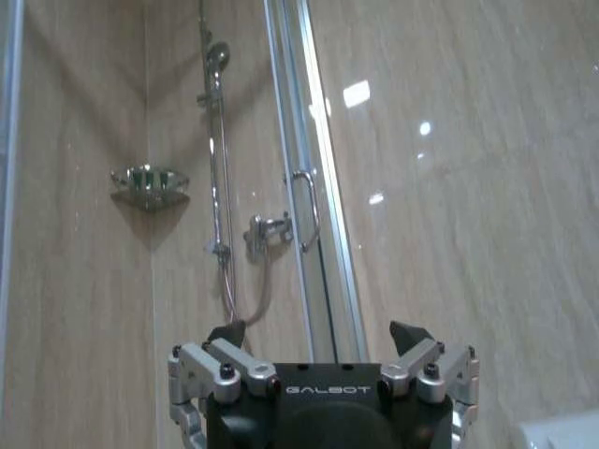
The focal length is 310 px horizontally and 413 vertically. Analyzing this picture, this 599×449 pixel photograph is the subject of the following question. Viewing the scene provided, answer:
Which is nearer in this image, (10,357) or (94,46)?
(10,357)

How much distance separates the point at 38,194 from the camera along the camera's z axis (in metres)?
0.933

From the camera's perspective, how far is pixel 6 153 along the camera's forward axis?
0.483m

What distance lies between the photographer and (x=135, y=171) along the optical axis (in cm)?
124.8

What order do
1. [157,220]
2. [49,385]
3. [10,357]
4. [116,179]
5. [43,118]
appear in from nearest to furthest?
[10,357], [49,385], [43,118], [116,179], [157,220]

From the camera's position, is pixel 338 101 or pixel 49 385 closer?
pixel 49 385

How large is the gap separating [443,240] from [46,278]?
49.90 inches

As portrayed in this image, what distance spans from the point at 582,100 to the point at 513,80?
0.664ft

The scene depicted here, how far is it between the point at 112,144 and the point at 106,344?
2.010 feet

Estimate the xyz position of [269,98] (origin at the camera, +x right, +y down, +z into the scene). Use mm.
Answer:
(-146, -424, 1284)

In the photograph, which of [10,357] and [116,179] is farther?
[116,179]

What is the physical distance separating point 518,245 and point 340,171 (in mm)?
624

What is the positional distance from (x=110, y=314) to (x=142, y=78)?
3.005ft

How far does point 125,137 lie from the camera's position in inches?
52.37

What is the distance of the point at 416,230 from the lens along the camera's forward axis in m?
1.064

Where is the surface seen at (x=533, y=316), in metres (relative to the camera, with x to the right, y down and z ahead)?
(0.705, 0.196, 0.923)

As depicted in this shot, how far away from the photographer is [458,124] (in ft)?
3.526

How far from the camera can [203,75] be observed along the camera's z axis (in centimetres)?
142.4

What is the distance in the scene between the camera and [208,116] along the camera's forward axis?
137.0 centimetres

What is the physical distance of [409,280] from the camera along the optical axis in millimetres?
1041

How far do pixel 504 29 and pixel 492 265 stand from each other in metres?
0.644

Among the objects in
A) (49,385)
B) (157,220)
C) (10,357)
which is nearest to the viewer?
(10,357)

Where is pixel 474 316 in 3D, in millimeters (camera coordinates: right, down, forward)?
(547, 204, 966)
